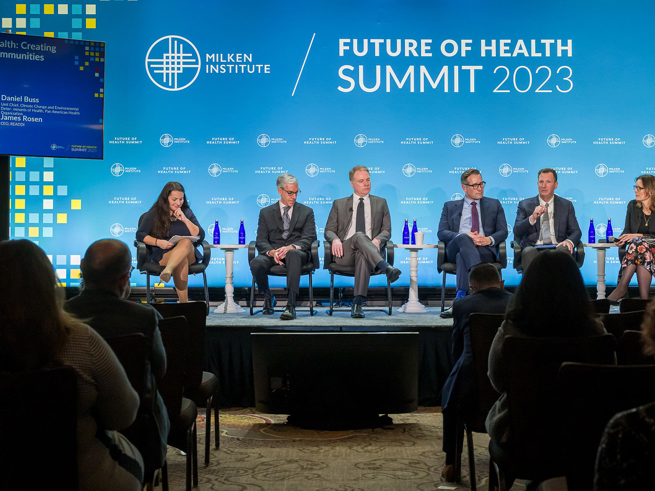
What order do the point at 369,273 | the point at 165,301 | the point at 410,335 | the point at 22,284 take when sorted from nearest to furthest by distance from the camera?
the point at 22,284
the point at 410,335
the point at 369,273
the point at 165,301

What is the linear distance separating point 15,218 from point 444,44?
5.08 m

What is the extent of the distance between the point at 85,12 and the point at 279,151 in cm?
261

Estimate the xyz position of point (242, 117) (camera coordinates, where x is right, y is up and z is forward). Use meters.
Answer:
(-0.94, 1.41, 6.77)

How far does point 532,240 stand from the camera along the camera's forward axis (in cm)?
563

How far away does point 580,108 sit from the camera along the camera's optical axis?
6.66m

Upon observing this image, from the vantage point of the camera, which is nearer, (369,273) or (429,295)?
(369,273)

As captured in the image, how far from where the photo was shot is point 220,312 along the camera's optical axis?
17.9 ft

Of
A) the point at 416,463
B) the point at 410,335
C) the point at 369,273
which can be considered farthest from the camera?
the point at 369,273

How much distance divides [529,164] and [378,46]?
2.11 meters

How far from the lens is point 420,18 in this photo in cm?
669

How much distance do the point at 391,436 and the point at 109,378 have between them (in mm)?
2436

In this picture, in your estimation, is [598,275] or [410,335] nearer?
[410,335]

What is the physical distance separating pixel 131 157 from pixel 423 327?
4063 millimetres

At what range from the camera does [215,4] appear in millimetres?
6753

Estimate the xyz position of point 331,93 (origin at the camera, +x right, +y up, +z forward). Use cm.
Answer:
(5, 168, 675)

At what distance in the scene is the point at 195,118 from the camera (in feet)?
22.2

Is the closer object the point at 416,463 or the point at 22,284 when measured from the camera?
the point at 22,284

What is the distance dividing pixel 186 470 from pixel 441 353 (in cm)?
216

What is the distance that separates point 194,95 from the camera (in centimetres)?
677

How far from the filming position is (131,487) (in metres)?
1.55

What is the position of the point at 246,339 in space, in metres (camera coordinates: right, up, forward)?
(-0.57, -0.67, 4.34)

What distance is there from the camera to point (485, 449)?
3.34 meters
